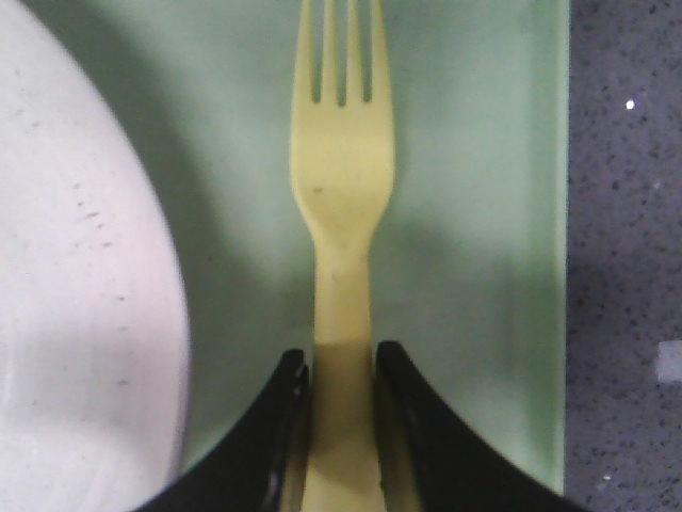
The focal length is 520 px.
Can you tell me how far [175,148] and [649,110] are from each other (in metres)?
0.135

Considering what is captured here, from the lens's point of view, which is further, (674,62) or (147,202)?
(674,62)

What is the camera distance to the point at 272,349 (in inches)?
5.50

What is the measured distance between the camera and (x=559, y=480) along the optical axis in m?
0.143

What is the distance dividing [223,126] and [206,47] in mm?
20

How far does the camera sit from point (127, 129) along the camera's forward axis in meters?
0.132

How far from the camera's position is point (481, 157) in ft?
0.478

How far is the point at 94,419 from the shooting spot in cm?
13.2

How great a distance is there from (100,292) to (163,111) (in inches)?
1.88

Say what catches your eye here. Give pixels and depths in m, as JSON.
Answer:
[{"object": "plate", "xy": [75, 267], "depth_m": 0.130}, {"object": "fork", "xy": [343, 181], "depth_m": 0.120}]

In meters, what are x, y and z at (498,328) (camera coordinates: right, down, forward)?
(0.045, 0.024, 0.149)

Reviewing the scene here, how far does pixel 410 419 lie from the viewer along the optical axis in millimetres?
82

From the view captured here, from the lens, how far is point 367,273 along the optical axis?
0.119 m

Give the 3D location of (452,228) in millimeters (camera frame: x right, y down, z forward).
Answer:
(32, -4, 145)

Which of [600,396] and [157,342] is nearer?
[157,342]

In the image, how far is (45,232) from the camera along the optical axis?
129 mm

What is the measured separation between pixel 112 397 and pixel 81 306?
2.4 centimetres
